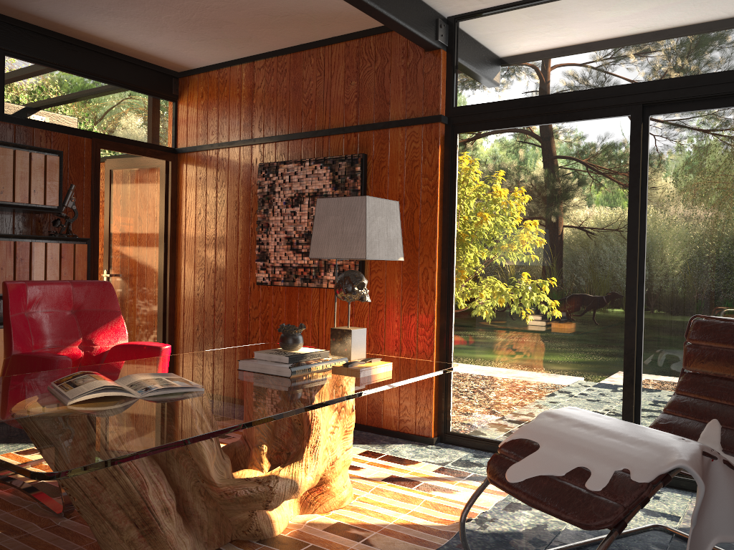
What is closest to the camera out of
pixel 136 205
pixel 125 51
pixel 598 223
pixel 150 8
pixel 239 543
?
pixel 239 543

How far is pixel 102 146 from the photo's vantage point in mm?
4558

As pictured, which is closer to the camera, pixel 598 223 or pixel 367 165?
pixel 598 223

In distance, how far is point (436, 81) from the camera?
12.5ft

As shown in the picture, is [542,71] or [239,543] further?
[542,71]

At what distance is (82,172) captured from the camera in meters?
4.44

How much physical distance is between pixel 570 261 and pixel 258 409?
2.17m

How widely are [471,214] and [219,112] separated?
2.23 m

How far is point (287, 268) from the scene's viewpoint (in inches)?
172

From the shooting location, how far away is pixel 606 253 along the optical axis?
3.33m

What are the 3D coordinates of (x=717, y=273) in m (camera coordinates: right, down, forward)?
(1.70, -0.01, 3.09)

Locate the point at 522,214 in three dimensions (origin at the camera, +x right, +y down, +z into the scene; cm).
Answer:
(88, -34, 359)

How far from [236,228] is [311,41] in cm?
144

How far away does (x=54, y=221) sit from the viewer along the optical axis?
13.4 ft

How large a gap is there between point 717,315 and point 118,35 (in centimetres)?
401

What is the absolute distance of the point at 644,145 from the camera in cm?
327

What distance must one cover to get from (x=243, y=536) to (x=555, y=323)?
1.99 metres

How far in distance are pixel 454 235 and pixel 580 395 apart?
1.15 meters

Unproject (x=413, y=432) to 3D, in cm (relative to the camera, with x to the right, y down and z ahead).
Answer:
(29, 96, 389)

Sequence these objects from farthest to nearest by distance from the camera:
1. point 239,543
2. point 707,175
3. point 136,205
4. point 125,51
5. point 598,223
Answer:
point 136,205 > point 125,51 > point 598,223 > point 707,175 > point 239,543

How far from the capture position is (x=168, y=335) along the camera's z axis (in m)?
5.08

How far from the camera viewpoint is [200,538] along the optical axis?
227cm
